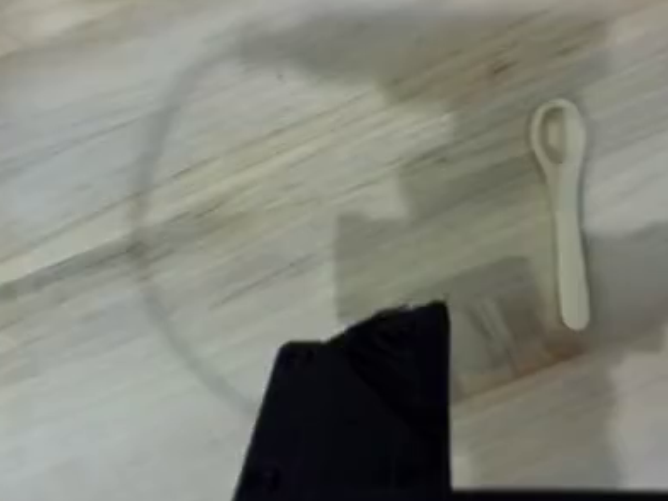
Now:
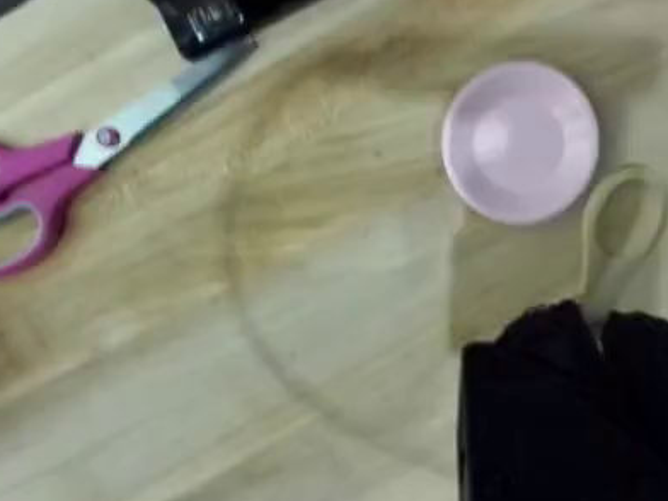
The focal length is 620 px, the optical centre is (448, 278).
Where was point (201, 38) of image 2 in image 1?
out of view
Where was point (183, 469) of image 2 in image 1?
[123, 213]
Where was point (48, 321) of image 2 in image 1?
out of view
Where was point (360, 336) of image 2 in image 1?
[361, 61]
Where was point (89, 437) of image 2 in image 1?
[0, 160]
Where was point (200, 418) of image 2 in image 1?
[149, 148]
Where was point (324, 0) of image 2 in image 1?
out of view
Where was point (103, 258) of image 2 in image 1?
out of view
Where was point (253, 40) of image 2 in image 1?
out of view
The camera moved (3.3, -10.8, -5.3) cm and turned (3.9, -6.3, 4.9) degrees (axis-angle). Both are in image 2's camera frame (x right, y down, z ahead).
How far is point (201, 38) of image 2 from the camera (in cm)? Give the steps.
Same point in image 1: out of view, so can't triangulate
Depth ≈ 31.2 cm
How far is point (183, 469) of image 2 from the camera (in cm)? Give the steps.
Same point in image 1: (123, 213)
Lens distortion: small
Corrected for the turn = (123, 213) rotated by (-3.9, 6.3, -4.9) degrees = (204, 281)
Disparity in y = 281 - 469 = -188 px
Pixels from centre = 281 - 278 = 3 px
Depth = (focal length × move down - pixels from centre × move ahead) / disparity = (620 × (-10.8) - 3 × (-5.3)) / (-188) = (-6696 - (-15.9)) / (-188) = -6680.1 / (-188) = 35.5 cm
